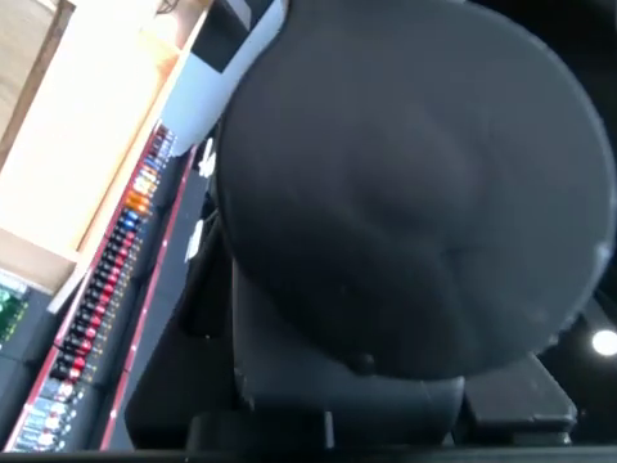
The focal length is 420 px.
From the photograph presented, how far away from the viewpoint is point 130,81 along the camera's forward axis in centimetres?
124.7

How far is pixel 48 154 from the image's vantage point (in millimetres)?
871

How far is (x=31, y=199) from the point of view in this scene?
766mm

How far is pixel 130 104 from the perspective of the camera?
116.3cm

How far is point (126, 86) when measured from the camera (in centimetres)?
121.8

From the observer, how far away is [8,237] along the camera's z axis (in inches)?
25.77

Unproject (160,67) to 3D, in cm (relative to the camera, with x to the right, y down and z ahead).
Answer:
(-49.2, -54.5, 135.8)

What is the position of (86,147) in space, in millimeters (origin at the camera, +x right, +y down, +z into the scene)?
(-519, -198, 949)

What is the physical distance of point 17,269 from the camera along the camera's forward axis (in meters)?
0.70

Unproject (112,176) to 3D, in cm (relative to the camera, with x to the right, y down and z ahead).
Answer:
(-44.2, -12.4, 91.9)

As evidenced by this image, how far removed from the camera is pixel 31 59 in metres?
0.49

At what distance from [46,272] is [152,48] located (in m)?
0.90

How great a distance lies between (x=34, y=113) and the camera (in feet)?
1.87
